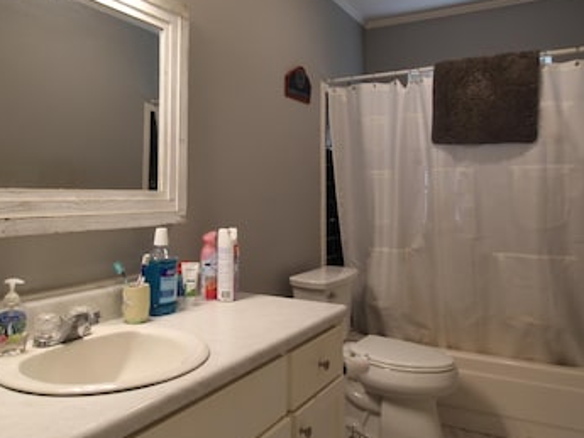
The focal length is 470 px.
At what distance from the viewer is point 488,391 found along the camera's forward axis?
2297 millimetres

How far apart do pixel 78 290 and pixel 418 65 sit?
268 centimetres

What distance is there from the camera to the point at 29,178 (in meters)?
1.14

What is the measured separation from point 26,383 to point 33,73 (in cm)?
76

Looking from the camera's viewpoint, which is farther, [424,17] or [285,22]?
[424,17]

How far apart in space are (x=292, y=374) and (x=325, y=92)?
182cm

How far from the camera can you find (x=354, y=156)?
2.62 metres

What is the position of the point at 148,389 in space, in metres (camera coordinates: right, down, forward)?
(-0.25, 0.29, 0.83)

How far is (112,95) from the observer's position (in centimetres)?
136

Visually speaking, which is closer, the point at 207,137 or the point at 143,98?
the point at 143,98

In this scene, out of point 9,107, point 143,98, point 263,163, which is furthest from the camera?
point 263,163

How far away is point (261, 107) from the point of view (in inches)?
81.2

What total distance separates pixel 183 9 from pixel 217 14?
252 millimetres

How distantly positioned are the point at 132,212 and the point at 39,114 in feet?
1.26

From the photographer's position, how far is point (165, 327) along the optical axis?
3.98 ft

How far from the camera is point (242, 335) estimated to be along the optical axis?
1.16 meters

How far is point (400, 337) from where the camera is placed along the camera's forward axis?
100.0 inches

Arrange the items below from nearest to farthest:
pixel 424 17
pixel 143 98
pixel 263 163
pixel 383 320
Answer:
pixel 143 98 → pixel 263 163 → pixel 383 320 → pixel 424 17

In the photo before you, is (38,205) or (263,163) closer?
(38,205)

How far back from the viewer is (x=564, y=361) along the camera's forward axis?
225cm

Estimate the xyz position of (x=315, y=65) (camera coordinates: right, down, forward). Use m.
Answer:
(0.13, -0.86, 2.56)

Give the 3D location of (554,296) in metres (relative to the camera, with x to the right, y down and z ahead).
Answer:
(1.16, 0.33, 2.21)

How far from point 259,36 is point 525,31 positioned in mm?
1798
